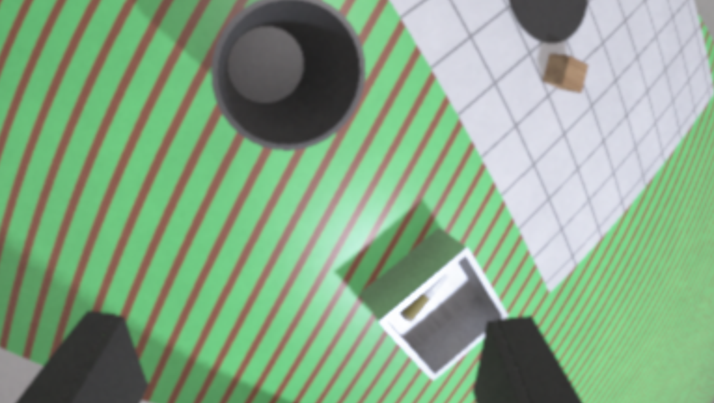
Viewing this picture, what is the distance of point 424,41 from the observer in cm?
31.7

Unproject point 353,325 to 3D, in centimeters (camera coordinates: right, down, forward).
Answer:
(-0.3, 10.3, 37.7)

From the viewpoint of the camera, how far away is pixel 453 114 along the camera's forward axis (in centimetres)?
34.6

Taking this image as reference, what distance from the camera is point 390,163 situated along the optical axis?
339mm

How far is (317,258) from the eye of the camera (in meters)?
0.344

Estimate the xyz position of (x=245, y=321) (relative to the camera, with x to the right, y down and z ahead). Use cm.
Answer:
(-8.4, 9.2, 34.0)

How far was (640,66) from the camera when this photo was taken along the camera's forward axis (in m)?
0.411

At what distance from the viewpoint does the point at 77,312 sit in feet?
0.949

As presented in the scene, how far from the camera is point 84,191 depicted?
26.7 centimetres

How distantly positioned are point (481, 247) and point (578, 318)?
20.8 cm

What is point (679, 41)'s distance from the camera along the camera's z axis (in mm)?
428

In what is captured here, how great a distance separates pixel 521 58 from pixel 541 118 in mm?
59
